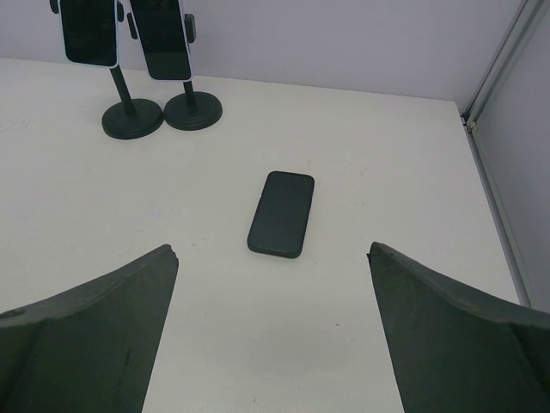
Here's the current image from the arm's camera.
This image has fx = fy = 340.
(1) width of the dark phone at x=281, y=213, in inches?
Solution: 3.0
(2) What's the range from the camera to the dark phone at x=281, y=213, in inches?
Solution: 19.0
